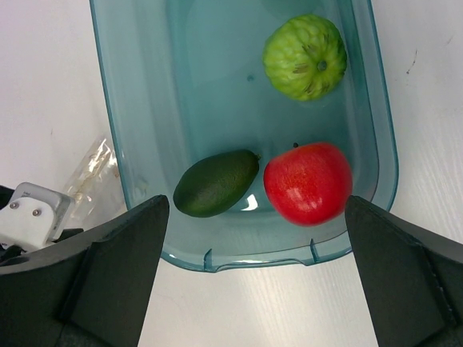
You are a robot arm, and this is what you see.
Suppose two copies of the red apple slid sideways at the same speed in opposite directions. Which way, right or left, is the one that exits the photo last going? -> left
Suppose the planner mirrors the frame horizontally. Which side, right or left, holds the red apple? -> left
